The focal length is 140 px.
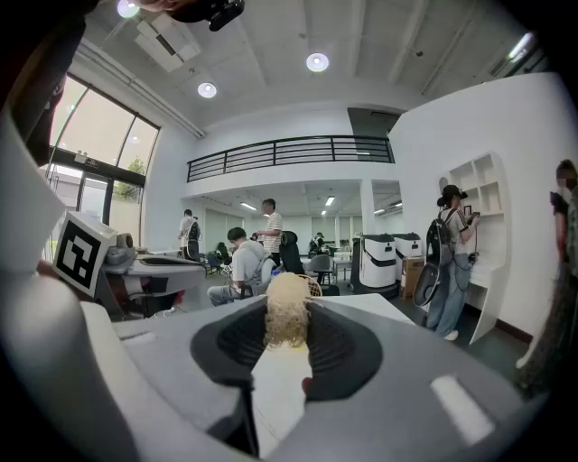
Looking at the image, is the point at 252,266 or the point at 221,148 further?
the point at 221,148

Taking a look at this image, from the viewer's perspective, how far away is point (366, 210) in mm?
2781

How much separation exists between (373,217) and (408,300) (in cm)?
180.3

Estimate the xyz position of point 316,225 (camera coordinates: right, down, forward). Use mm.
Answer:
(1262, -254, 6410)

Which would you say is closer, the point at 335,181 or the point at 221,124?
the point at 335,181

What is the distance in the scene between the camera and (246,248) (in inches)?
51.20

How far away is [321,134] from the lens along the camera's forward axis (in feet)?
10.52

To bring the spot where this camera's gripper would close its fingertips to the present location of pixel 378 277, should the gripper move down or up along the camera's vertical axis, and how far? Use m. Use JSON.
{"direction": "down", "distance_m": 0.677}

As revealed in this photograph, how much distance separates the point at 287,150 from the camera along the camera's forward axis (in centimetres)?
326.1

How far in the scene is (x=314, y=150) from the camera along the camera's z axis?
125.53 inches

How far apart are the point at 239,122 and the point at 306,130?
2182 millimetres

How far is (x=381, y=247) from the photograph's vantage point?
6.093 feet

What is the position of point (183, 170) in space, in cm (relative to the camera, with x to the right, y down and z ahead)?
(-342.3, -195.1, 353.0)

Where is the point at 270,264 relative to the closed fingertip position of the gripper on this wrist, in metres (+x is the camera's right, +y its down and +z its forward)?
(-0.189, 0.292, 1.227)

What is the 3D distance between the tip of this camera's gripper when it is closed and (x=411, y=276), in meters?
2.51

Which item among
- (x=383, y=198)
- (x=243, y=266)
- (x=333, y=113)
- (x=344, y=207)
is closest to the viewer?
(x=243, y=266)

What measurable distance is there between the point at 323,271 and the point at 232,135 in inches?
177.45

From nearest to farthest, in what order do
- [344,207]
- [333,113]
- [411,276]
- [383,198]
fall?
[411,276]
[333,113]
[383,198]
[344,207]

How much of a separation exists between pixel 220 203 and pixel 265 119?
354.5 centimetres

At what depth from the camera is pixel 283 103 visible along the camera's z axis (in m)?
3.21

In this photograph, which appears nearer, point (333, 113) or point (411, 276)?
point (411, 276)

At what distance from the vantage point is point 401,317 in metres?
0.42

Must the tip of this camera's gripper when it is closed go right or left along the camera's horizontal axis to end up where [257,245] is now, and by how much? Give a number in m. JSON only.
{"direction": "left", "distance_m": 0.333}

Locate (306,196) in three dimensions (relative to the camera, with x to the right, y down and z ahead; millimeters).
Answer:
(583, -1206, 4693)

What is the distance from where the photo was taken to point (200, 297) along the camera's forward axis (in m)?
2.06

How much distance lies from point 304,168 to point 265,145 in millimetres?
1346

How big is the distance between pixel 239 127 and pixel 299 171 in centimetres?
261.2
